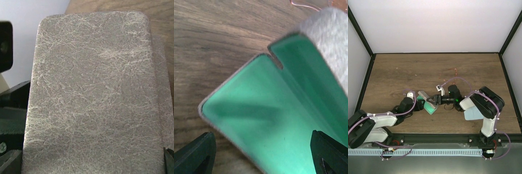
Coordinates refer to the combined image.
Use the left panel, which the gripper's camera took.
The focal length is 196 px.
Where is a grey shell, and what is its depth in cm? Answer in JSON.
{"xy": [94, 94], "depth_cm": 9.7}
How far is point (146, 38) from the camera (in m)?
0.10
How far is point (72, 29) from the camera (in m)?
0.11
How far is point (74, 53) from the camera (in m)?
0.10
